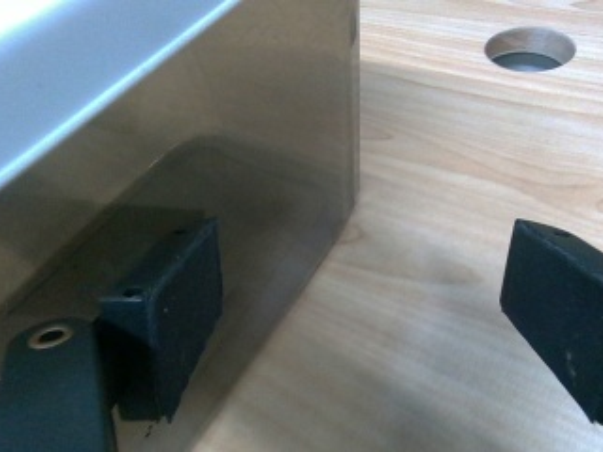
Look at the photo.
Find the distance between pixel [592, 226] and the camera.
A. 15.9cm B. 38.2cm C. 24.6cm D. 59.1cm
A. 15.9cm
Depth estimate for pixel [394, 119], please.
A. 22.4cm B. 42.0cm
A. 22.4cm
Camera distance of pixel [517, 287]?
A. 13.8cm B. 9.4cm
B. 9.4cm
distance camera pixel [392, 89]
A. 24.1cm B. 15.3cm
A. 24.1cm
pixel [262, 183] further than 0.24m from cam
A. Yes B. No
B. No
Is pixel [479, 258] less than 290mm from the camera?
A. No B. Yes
B. Yes
